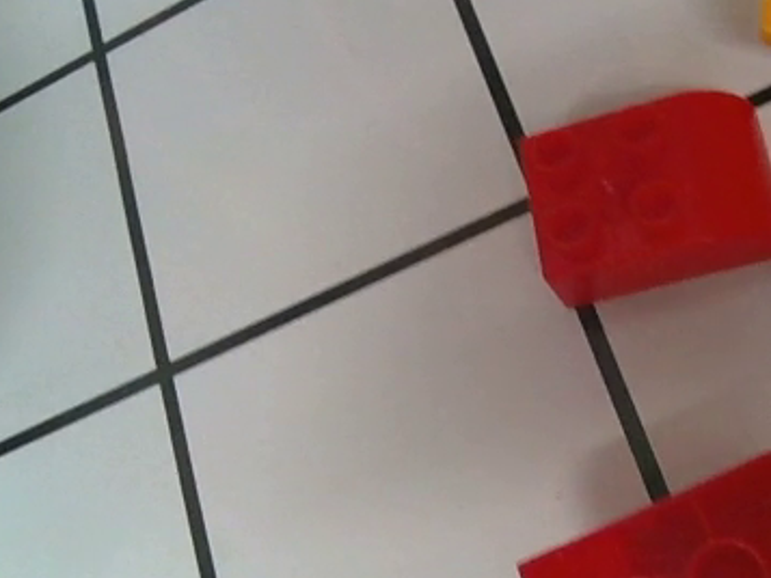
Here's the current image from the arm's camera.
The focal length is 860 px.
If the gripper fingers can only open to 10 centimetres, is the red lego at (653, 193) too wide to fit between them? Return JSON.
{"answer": false}
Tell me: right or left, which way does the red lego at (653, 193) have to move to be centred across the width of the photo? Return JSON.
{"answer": "left"}
